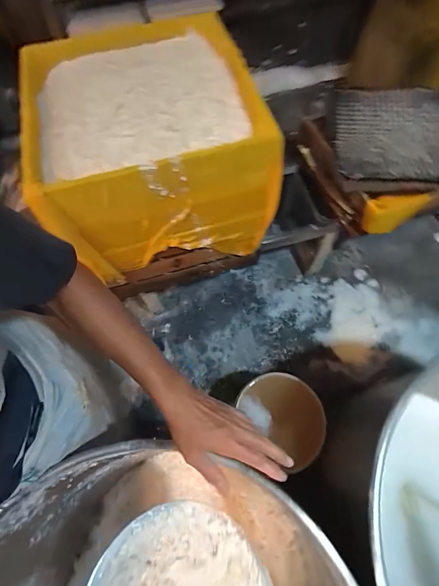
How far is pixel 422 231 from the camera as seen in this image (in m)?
1.659

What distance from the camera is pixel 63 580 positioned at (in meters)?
0.947

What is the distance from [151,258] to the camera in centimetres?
93.3

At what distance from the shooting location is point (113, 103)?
2.596ft

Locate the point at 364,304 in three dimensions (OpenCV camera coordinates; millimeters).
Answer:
(748, 58, 1587)

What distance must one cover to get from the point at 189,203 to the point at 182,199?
0.025 metres

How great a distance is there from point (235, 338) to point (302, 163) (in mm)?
853

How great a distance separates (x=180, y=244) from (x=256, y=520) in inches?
37.96

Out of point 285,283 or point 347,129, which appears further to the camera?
point 285,283

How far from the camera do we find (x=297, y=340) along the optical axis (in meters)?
1.490

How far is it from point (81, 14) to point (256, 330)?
2.113 meters

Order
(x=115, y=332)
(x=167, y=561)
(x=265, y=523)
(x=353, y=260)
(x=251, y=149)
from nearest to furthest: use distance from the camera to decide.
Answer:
(x=115, y=332)
(x=167, y=561)
(x=251, y=149)
(x=265, y=523)
(x=353, y=260)

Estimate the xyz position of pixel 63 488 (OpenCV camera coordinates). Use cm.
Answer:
(-36.3, 45.2, 71.4)

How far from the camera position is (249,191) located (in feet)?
2.625

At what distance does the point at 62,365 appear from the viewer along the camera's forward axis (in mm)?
625

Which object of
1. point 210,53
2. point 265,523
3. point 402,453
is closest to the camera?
point 210,53

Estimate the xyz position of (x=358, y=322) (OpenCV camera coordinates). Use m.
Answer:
(0.682, 0.146, 1.507)

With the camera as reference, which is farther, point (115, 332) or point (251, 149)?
point (251, 149)

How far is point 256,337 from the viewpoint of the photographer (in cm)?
149.3

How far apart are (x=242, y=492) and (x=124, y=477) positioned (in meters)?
0.423

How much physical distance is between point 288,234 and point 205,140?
583 millimetres

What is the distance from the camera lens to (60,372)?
0.604m

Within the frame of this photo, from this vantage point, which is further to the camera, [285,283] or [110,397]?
[285,283]
